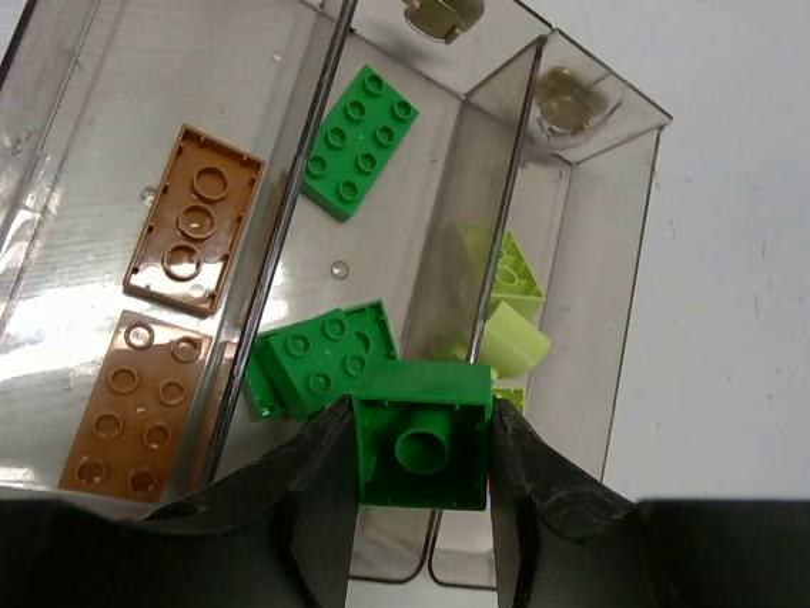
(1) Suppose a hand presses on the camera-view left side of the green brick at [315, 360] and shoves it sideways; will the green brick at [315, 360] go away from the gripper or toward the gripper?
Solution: Toward the gripper.
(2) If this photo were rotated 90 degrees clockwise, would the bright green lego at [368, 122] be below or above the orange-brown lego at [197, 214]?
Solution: Below.
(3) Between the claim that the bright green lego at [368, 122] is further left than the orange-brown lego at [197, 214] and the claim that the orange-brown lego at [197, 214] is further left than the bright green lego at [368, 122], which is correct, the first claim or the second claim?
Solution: The second claim.
